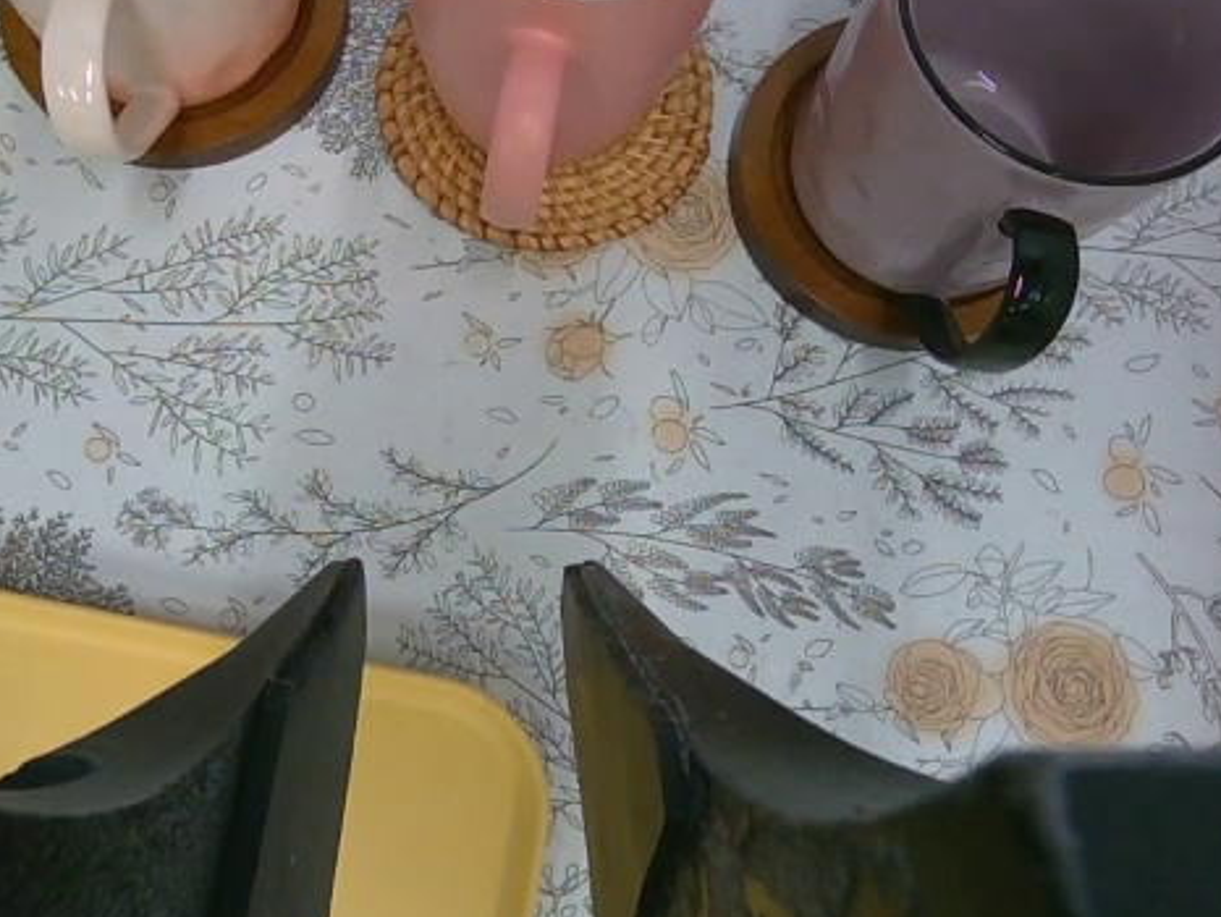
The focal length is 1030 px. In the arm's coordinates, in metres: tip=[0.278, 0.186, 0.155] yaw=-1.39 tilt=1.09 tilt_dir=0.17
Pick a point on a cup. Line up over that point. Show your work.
Cup: at (1062, 43)
Going straight down, the gripper lands at: (466, 636)
Gap right in the image ≈ 0.165 m
Gap up in the image ≈ 0.158 m
Image right, in the arm's axes = (cos(yaw), sin(yaw)) = (cos(-1.39), sin(-1.39)) = (0.180, -0.984)
Image up, in the arm's axes = (-sin(yaw), cos(yaw)) = (0.984, 0.180)
Move = gap right × image right + gap up × image up = 0.165 × (0.180, -0.984) + 0.158 × (0.984, 0.180) = (0.185, -0.134) m
Target = tip + move = (0.278, 0.186) + (0.185, -0.134) = (0.463, 0.052) m
Distance to move = √(0.185² + (-0.134)²) = 0.228 m
Lined up before moving (within 0.02 m)? 0.228 ≥ 0.02, so no
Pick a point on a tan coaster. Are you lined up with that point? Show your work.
Tan coaster: at (606, 197)
Going straight down, the gripper lands at: (466, 636)
Gap right in the image ≈ 0.044 m
Gap up in the image ≈ 0.132 m
Image right, in the arm's axes = (cos(yaw), sin(yaw)) = (cos(-1.39), sin(-1.39)) = (0.180, -0.984)
Image up, in the arm's axes = (-sin(yaw), cos(yaw)) = (0.984, 0.180)
Move = gap right × image right + gap up × image up = 0.044 × (0.180, -0.984) + 0.132 × (0.984, 0.180) = (0.138, -0.020) m
Target = tip + move = (0.278, 0.186) + (0.138, -0.020) = (0.416, 0.166) m
Distance to move = √(0.138² + (-0.020)²) = 0.139 m
Lined up (within 0.02 m)? 0.139 ≥ 0.02, so no
